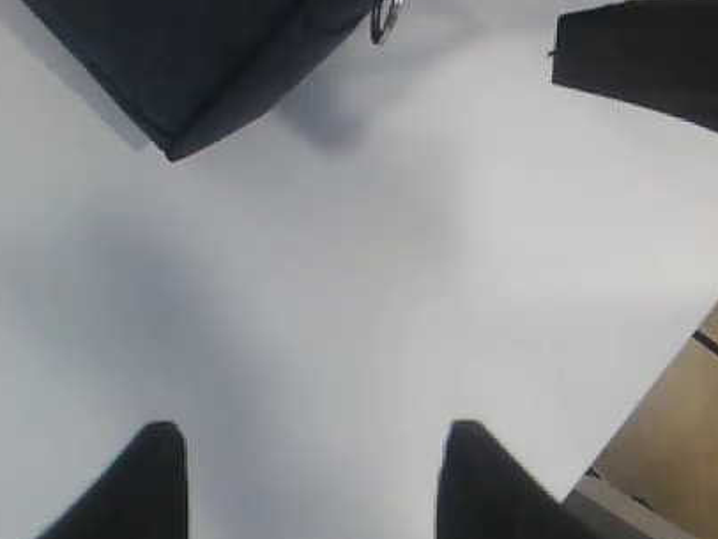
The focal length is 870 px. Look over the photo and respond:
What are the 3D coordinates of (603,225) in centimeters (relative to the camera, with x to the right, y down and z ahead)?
(8.9, -1.6, 32.5)

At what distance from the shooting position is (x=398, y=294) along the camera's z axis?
29.5 centimetres

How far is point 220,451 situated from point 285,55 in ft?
0.430

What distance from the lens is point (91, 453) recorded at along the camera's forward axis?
256mm

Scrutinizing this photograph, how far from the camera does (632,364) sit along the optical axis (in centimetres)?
32.2

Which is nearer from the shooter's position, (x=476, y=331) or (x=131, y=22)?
(x=131, y=22)

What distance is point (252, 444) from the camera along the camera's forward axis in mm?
272

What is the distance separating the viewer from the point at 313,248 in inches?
11.31

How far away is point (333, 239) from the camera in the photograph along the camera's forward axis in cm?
29.0

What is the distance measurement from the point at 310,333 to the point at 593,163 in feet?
0.412

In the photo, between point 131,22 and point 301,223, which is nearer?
point 131,22

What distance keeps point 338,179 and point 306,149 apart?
1.5 centimetres

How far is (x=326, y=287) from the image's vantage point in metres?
0.287

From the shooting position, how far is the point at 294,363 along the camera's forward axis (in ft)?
0.919

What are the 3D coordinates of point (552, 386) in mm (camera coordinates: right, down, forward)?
(67, 41, 310)

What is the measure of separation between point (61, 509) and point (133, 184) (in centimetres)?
10.0

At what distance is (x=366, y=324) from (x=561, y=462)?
0.084 metres

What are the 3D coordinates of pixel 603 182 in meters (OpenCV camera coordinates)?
(0.090, -0.032, 0.327)

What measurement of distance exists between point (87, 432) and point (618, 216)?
0.661ft

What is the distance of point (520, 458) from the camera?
0.303 metres
